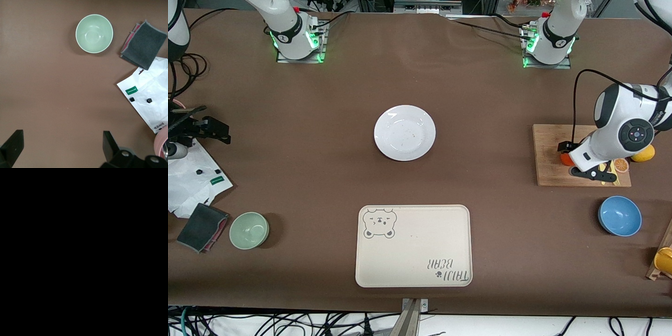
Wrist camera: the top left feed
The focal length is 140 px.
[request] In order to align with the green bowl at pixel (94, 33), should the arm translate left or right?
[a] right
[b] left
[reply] a
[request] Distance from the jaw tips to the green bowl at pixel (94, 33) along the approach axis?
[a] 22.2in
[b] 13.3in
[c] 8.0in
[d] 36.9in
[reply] b
